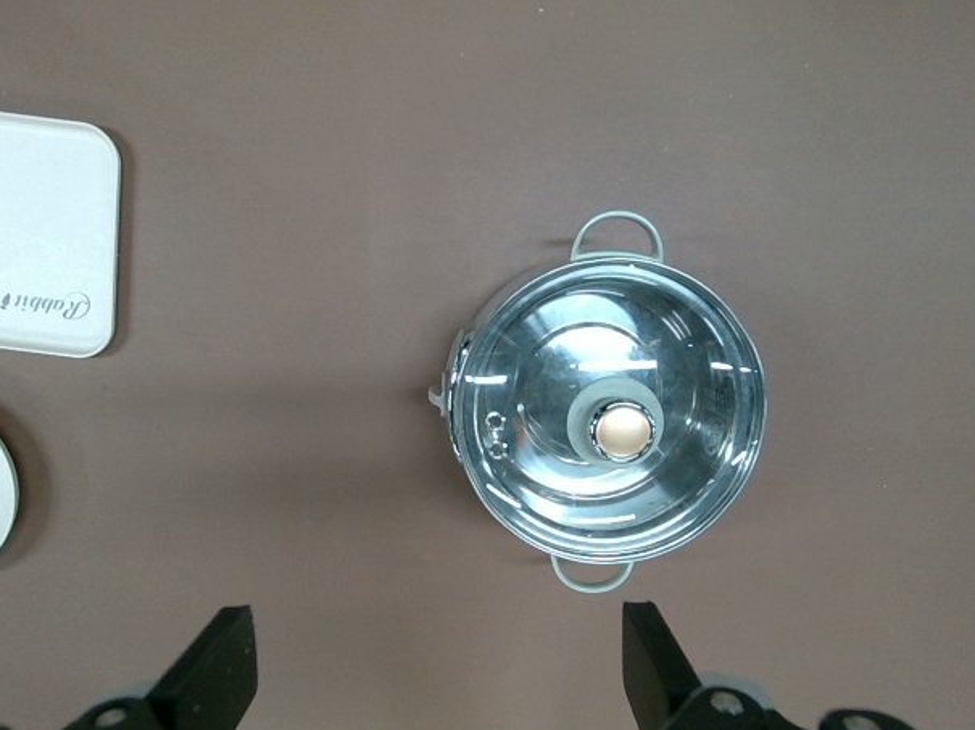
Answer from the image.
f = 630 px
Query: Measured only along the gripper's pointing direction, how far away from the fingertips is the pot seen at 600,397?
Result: 28.2 cm.
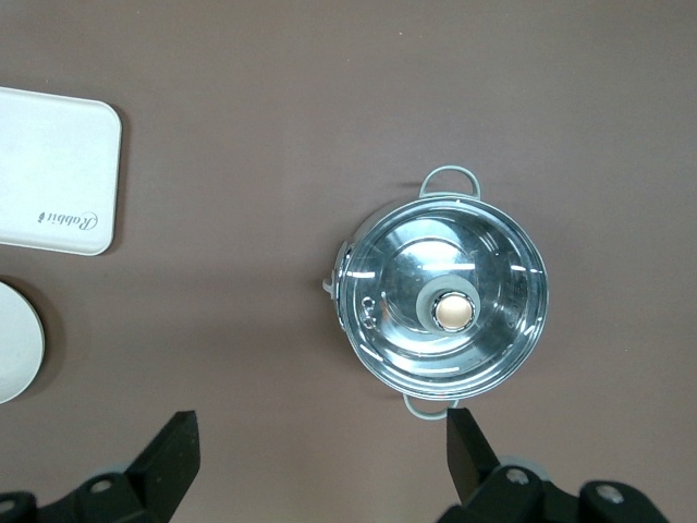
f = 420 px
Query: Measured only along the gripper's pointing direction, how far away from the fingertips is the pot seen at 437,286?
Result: 29.1 cm.
